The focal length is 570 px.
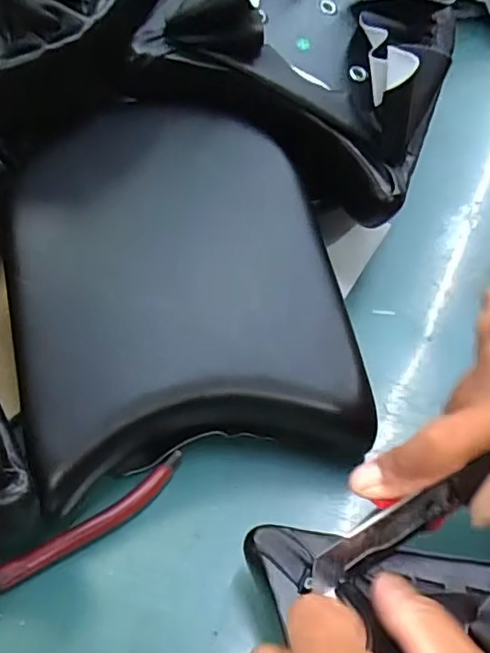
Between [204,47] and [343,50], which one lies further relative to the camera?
[343,50]

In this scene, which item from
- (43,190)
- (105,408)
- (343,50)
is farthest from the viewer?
(343,50)

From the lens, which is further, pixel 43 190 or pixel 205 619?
pixel 43 190

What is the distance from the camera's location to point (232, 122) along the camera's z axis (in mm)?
341

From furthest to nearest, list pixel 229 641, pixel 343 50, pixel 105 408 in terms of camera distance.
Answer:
pixel 343 50, pixel 105 408, pixel 229 641

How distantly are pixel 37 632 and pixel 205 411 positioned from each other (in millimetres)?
128

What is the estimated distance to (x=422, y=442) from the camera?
0.665 feet

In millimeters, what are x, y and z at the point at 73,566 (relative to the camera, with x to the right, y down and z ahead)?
(-83, 116, 264)

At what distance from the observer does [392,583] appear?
201mm

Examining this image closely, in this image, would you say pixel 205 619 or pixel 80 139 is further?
pixel 80 139

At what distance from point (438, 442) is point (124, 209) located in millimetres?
205

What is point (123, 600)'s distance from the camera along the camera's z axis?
0.255 meters

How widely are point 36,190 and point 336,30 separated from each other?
0.697ft

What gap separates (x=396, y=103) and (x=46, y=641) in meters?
0.336

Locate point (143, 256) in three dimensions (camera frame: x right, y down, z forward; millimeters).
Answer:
(-55, -37, 308)

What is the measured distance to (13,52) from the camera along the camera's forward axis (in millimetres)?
281

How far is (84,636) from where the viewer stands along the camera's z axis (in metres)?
0.243

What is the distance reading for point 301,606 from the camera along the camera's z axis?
17.9 centimetres

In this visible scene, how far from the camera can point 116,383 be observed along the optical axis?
0.928 ft

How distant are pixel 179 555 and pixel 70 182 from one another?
0.206 metres

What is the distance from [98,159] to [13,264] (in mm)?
78

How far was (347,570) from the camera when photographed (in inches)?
8.64

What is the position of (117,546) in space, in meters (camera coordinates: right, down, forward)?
(-0.063, 0.109, 0.272)
